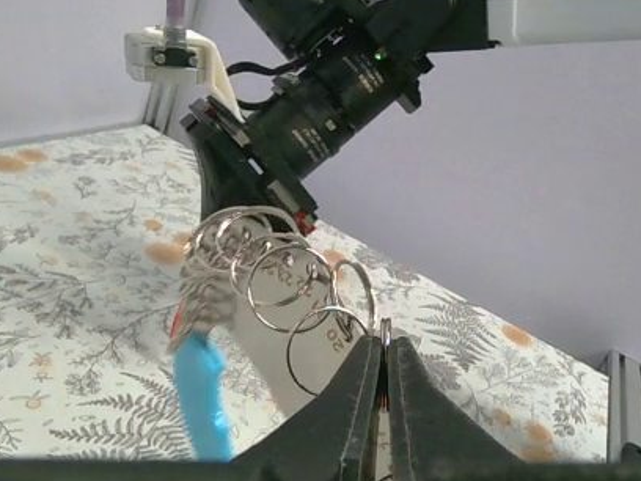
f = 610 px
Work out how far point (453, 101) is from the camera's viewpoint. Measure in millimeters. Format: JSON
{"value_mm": 778}
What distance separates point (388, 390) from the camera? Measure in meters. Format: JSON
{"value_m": 0.120}
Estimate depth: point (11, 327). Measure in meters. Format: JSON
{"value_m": 0.469}
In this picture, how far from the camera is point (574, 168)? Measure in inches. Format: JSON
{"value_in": 28.9}
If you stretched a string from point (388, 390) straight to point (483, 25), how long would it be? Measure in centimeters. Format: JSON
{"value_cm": 31.1}
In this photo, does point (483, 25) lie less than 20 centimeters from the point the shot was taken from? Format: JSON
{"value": false}
